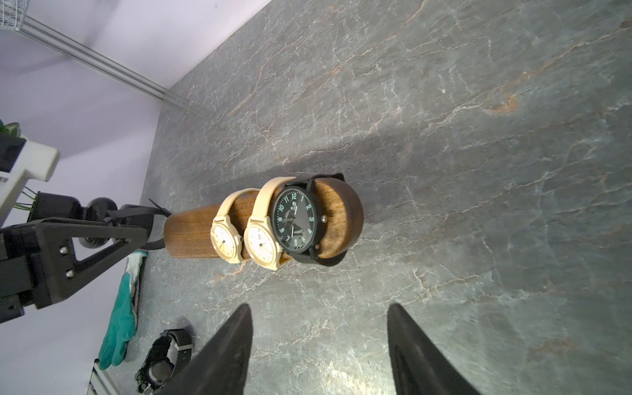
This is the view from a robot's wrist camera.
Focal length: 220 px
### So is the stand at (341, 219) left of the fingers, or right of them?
right

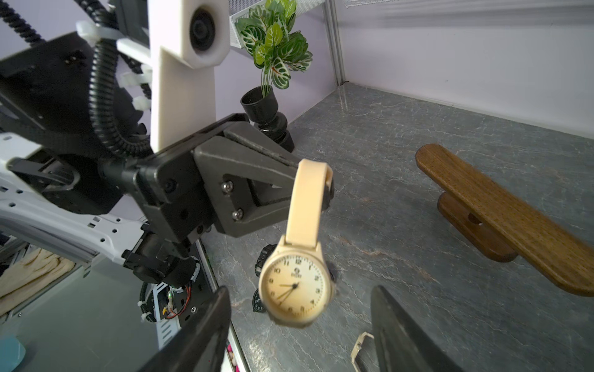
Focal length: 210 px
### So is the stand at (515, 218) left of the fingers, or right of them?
right

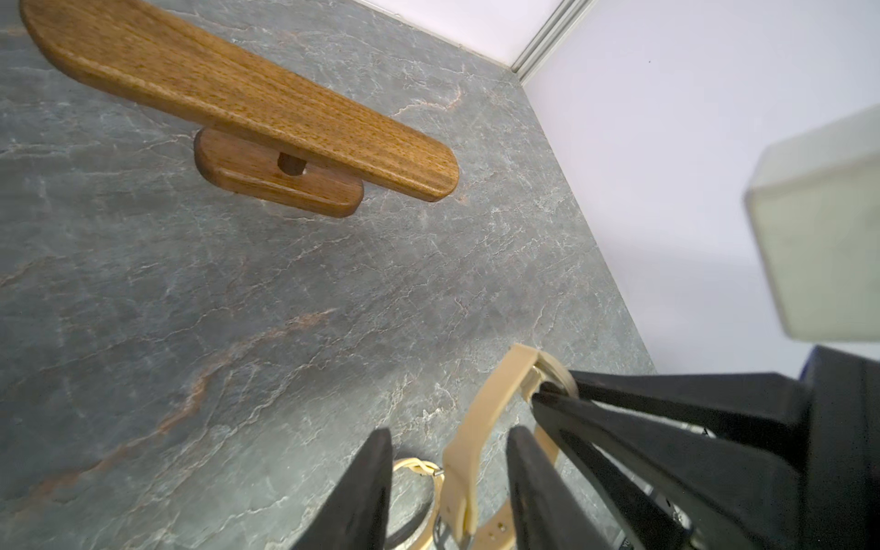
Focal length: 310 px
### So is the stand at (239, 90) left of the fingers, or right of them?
left

